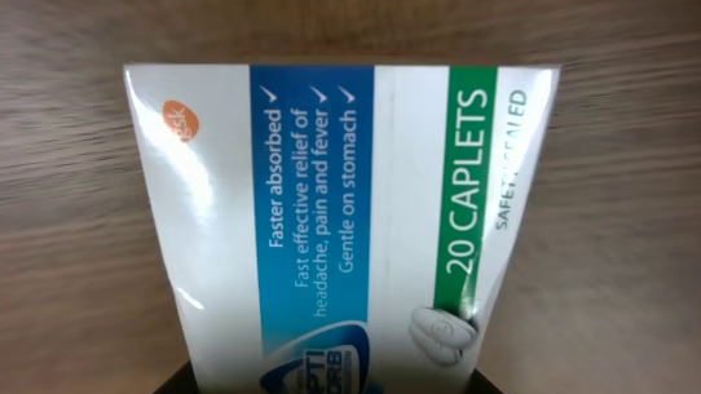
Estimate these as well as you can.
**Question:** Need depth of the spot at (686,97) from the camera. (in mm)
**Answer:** 110

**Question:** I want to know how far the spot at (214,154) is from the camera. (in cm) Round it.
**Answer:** 5

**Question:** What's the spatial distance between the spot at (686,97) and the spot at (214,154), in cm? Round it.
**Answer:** 12

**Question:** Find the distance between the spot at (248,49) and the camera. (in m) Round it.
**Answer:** 0.10

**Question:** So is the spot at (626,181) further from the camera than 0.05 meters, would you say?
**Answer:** Yes

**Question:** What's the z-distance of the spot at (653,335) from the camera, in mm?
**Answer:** 133

